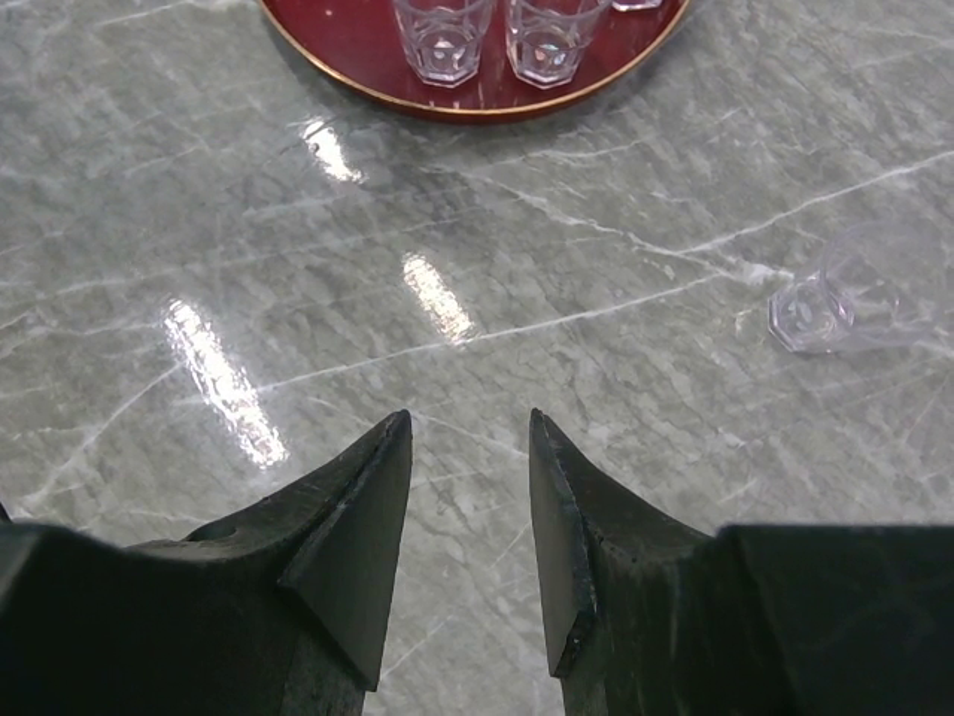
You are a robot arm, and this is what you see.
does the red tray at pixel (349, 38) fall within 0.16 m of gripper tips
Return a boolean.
False
